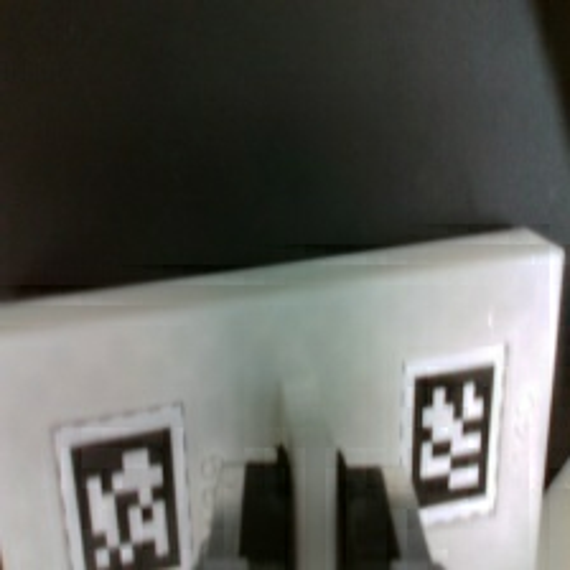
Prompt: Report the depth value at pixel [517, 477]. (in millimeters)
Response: 86

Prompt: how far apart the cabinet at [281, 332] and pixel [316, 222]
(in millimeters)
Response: 27

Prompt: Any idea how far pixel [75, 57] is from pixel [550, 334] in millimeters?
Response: 103

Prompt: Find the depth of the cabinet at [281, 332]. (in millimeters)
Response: 74

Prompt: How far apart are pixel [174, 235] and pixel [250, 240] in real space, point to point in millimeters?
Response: 17

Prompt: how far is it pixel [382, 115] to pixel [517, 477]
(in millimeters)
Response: 53

